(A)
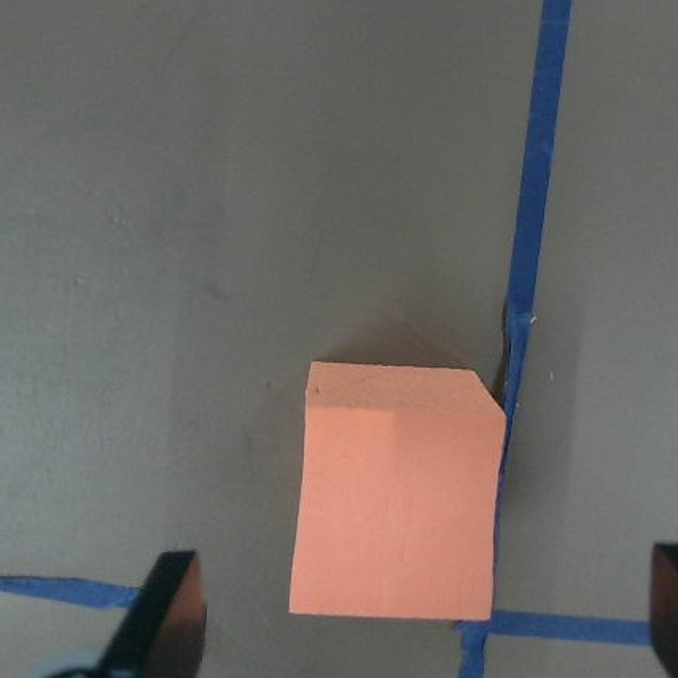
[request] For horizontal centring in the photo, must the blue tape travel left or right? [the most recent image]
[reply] right
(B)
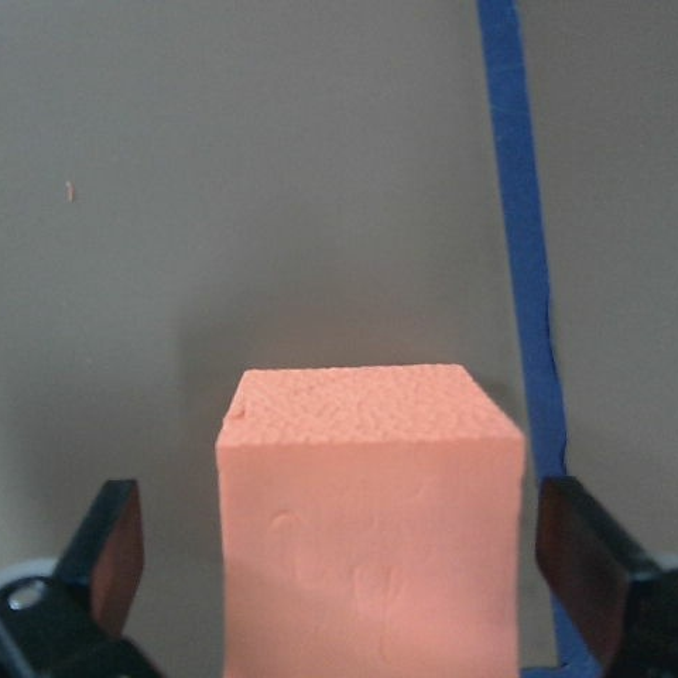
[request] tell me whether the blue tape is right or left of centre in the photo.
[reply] right
